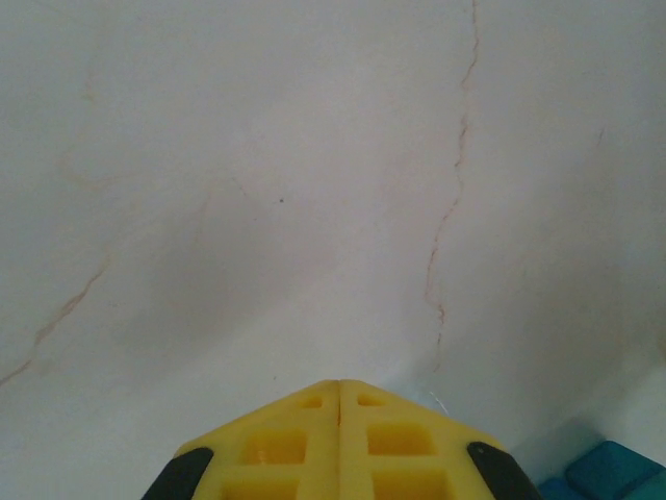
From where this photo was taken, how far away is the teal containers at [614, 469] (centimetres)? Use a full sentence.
The teal containers at [614, 469] sits 14.9 centimetres from the camera.
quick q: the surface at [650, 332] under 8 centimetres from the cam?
No.
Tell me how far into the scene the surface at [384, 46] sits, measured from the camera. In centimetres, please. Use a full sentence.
The camera is separated from the surface at [384, 46] by 13.3 centimetres.
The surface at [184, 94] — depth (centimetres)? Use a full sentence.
The surface at [184, 94] is at a depth of 11.7 centimetres.
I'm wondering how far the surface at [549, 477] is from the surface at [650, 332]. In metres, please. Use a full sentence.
The surface at [549, 477] lies at a distance from the surface at [650, 332] of about 0.073 metres.
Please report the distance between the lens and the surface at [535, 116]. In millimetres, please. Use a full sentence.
The surface at [535, 116] appears at a camera distance of 149 millimetres.
